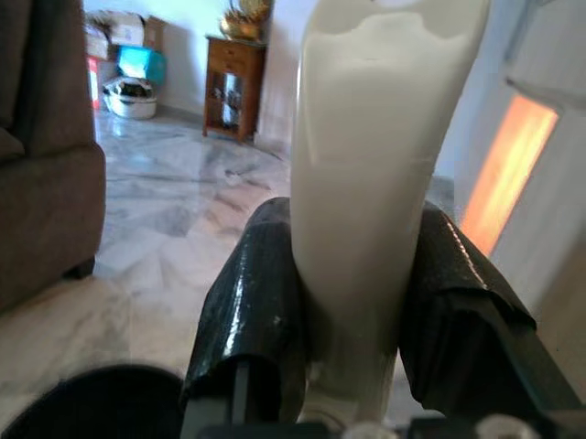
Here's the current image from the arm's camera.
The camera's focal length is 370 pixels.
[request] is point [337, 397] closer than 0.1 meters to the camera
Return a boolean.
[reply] true
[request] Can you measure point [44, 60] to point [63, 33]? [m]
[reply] about 0.079 meters
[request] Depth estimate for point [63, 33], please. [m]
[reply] about 0.869 meters
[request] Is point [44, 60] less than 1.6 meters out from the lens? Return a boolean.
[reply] true
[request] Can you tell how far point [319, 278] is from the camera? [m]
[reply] about 0.062 meters
